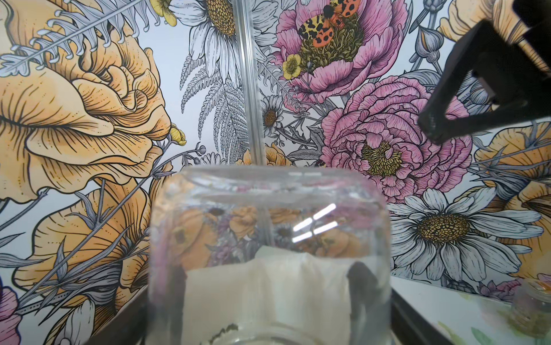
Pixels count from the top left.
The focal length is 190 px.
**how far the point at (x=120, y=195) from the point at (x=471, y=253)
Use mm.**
801 millimetres

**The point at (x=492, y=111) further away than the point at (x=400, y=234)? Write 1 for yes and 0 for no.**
0

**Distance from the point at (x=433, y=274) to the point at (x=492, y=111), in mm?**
636 millimetres

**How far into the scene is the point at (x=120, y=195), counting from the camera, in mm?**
307 millimetres

